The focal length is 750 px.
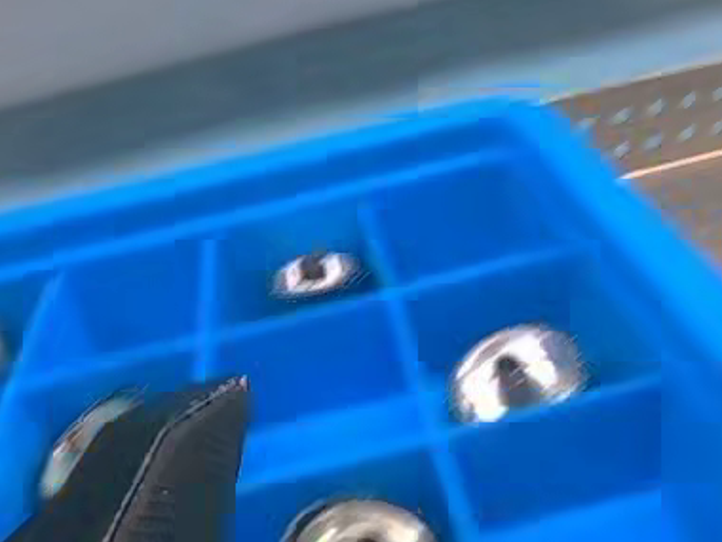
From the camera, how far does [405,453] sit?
0.151 metres

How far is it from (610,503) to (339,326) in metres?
0.083

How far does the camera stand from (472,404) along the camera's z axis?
0.172 metres

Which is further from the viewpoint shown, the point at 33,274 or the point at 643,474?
the point at 33,274

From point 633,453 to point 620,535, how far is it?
0.058ft

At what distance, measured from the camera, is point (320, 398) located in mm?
204

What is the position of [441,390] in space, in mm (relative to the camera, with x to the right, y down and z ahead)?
(22, 32, 197)

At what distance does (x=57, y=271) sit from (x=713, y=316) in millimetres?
197

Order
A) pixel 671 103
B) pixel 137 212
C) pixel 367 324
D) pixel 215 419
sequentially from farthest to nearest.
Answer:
pixel 671 103, pixel 137 212, pixel 367 324, pixel 215 419

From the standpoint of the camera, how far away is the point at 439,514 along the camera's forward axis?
0.488ft

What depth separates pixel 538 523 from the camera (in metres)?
0.156

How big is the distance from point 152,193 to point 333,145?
5.9 cm

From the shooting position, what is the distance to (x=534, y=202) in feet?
0.711

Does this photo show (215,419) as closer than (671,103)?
Yes

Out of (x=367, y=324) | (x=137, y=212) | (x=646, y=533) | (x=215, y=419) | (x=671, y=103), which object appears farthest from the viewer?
(x=671, y=103)

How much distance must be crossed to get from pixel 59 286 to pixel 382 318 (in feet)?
0.357

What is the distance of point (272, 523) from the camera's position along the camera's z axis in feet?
0.507

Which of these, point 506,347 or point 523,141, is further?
point 523,141

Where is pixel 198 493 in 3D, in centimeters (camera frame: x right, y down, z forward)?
(-1.8, 2.5, 8.1)

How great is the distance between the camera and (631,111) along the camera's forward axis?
0.976ft

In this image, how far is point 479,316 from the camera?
0.202m

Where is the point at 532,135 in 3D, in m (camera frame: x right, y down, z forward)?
(0.051, -0.040, 0.221)

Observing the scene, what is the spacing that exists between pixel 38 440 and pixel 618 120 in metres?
0.240
